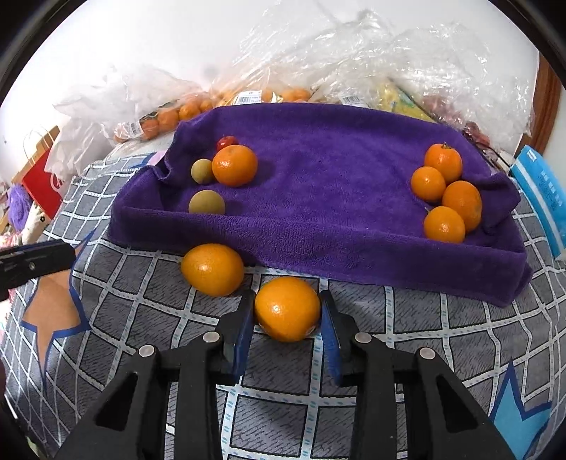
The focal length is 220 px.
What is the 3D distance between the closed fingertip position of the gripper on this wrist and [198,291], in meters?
0.060

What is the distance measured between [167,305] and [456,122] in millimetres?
392

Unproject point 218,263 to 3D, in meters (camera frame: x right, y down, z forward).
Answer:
(-0.038, 0.012, 0.116)

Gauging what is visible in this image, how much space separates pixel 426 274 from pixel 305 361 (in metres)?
0.087

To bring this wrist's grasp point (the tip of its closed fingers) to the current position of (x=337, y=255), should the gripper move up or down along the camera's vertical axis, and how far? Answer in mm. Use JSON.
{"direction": "up", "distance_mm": 29}

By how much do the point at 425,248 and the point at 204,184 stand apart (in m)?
0.187

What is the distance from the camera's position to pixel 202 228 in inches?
4.99

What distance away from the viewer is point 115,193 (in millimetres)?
216

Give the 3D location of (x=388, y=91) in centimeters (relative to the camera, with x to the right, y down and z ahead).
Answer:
(14.5, -21.4, 23.3)

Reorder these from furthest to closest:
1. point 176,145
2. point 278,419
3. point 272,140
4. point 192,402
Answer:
point 272,140
point 176,145
point 278,419
point 192,402

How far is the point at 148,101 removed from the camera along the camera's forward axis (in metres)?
0.227

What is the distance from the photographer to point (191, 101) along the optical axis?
0.314m

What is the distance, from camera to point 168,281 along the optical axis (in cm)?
13.9

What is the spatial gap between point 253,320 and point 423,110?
0.329 m

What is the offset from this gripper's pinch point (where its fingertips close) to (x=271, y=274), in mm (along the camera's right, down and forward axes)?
(-11, -16, 8)

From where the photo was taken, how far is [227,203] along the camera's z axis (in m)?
0.176

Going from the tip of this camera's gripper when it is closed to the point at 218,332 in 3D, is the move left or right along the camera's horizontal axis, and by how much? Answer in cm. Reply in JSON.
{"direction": "left", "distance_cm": 2.9}

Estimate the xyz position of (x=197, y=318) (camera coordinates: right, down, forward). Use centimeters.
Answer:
(-5.6, 4.9, 12.3)

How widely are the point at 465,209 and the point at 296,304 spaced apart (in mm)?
144

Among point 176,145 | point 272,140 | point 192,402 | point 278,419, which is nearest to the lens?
point 192,402

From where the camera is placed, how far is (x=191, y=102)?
0.313 metres

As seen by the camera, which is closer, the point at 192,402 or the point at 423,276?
the point at 192,402

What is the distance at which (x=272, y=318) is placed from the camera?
0.328 feet

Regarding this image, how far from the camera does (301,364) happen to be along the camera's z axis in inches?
4.12

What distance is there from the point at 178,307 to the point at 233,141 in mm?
174

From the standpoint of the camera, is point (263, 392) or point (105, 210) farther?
point (105, 210)

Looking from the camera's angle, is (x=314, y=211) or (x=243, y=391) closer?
(x=243, y=391)
